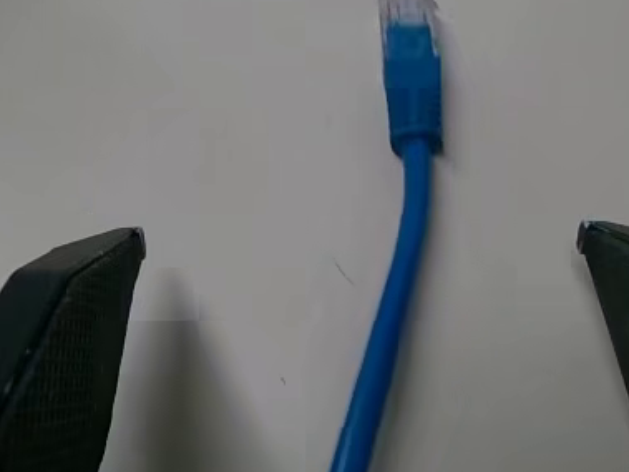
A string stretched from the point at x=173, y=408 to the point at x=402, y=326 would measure 4cm.
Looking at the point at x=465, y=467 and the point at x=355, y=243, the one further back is the point at x=355, y=243.
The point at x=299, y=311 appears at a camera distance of 11cm.
